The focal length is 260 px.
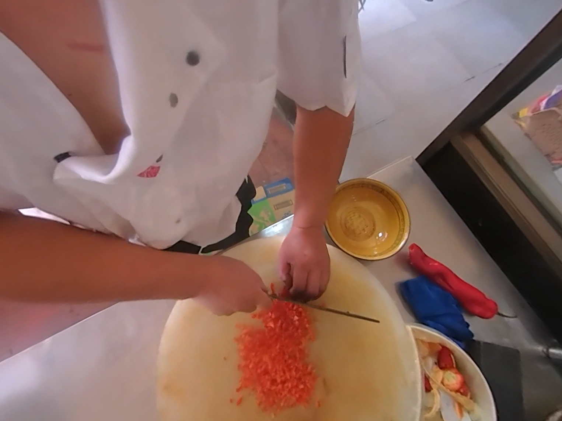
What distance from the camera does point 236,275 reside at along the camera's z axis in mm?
406

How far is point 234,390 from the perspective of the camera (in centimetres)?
47.0

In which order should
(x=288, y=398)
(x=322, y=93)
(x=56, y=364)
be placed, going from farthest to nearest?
(x=56, y=364), (x=288, y=398), (x=322, y=93)

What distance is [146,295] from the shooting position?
0.325 meters

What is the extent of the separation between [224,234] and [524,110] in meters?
2.069

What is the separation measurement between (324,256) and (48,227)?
415 mm

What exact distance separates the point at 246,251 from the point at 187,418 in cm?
30.0

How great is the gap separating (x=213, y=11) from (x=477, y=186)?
2.259 feet

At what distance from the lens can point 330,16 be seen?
239 millimetres

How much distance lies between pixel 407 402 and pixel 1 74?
0.642 m

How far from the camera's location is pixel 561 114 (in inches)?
56.97

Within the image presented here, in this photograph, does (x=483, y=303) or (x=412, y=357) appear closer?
(x=412, y=357)

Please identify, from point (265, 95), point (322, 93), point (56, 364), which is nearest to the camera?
point (265, 95)

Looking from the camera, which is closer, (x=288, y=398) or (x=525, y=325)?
(x=288, y=398)

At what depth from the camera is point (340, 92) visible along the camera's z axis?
323mm

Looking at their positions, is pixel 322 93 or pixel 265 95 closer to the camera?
pixel 265 95

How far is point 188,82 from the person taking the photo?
206 millimetres

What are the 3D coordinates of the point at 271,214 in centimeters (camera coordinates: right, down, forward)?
(-5.2, 2.2, 149.9)

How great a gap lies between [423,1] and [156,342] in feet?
9.098

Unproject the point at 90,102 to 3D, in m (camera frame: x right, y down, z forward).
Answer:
(-0.144, -0.082, 0.200)

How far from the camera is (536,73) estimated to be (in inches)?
18.38

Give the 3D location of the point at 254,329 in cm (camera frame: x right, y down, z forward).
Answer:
(-5.1, 22.8, 50.6)

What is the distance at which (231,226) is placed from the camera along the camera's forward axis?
54.4 centimetres
